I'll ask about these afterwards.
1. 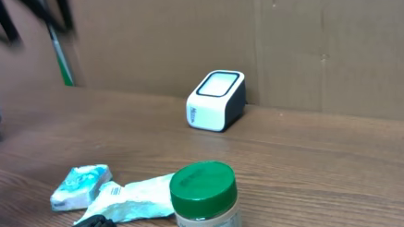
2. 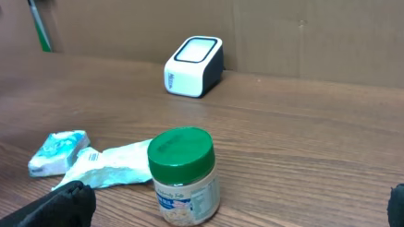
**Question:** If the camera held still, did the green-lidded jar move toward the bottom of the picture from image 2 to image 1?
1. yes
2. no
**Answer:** 1. yes

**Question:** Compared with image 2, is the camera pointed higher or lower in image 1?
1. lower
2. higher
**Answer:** 2. higher

